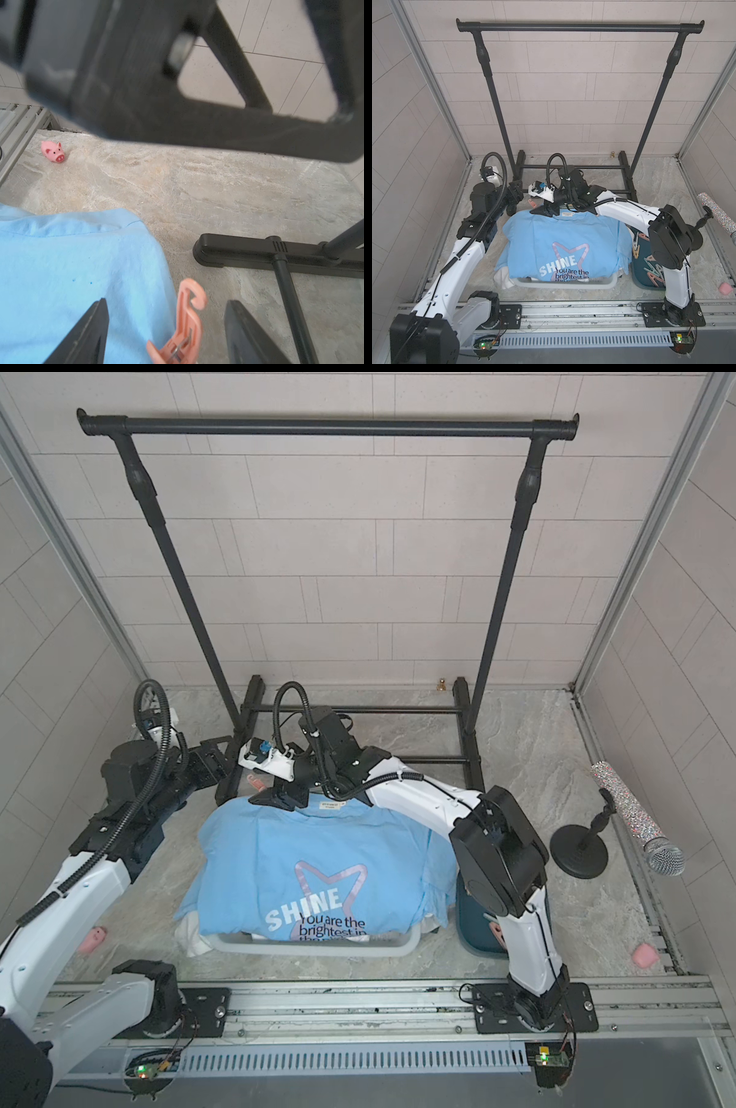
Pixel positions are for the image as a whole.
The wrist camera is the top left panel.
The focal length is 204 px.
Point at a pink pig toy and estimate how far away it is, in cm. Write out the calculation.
Position in the image: (52, 151)
Endpoints: (41, 151), (63, 151)
Size in the image = 63 - 41 = 22 px
Real size ≈ 4.2 cm
Depth = focal length * real size / size in the image = 204 * 4.2 / 22 = 38.9 cm
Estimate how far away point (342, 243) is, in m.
0.28
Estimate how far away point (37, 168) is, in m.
0.40
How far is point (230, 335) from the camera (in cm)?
8.5
